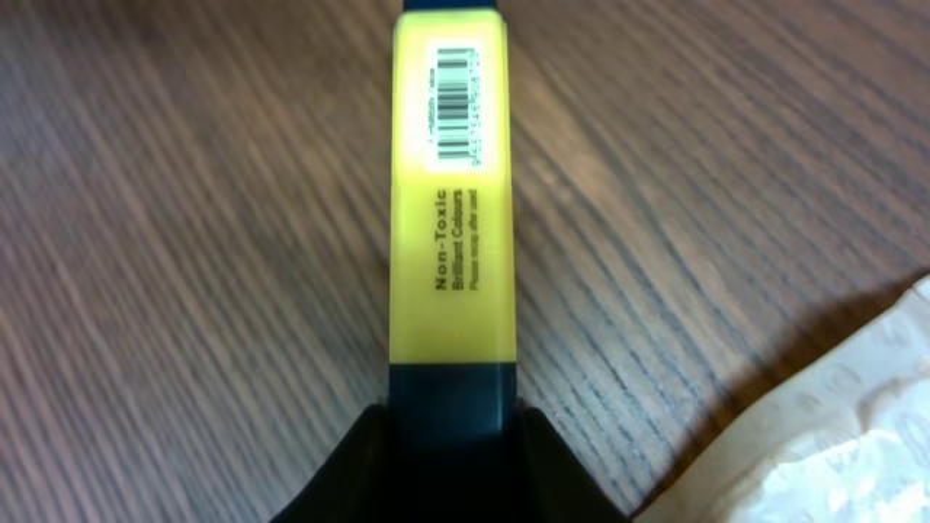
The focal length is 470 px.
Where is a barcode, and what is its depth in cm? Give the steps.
Location: (457, 70)
Opposite edges: (430, 107), (479, 106)
Span in pixels = √((479 - 430)² + (107 - 106)²) = 49 px
True span ≈ 1.0 cm
Distance = focal length × true span / span in pixels = 470 × 1.0 / 49 = 9.6 cm
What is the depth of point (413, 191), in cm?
9.3
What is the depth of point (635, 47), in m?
0.116
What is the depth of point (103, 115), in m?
0.117
